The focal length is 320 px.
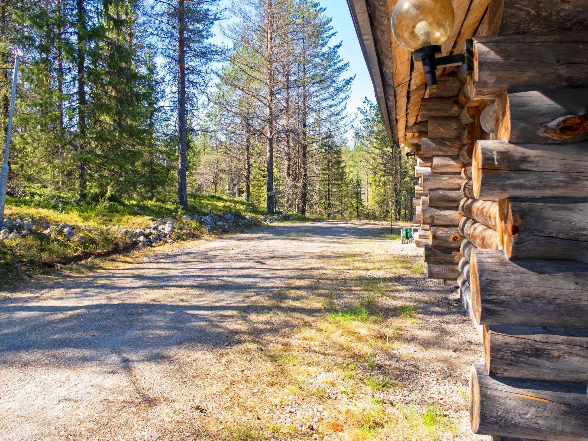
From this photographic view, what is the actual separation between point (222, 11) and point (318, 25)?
7.02 m

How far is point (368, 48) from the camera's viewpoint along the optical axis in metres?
2.51

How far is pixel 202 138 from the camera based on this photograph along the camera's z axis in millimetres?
28172

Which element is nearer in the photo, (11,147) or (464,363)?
(464,363)

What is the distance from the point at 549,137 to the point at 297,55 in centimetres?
1823

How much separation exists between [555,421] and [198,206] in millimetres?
13761

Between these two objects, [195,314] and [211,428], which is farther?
[195,314]

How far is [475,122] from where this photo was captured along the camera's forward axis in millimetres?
3943

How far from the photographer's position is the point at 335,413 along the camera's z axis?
2.33 m

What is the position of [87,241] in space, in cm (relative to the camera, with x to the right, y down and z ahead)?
(-443, 45, 698)

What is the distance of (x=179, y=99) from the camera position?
12914 millimetres

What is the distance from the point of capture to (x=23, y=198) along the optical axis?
9.14 m

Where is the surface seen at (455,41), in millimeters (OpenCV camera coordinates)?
(1353, -1504, 2723)

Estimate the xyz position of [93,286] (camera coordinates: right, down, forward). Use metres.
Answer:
(-3.23, 1.07, 5.23)

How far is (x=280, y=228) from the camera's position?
13.2m

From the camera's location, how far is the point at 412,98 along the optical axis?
421 centimetres

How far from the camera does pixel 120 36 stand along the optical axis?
10867 mm

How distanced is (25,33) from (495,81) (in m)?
12.9

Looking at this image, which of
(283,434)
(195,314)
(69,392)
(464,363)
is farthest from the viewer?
(195,314)

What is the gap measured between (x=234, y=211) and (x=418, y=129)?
33.4 feet

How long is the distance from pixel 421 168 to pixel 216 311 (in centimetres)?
450

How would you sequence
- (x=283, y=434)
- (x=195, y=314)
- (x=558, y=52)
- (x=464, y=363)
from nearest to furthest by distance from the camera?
1. (x=558, y=52)
2. (x=283, y=434)
3. (x=464, y=363)
4. (x=195, y=314)

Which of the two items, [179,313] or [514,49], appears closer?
[514,49]
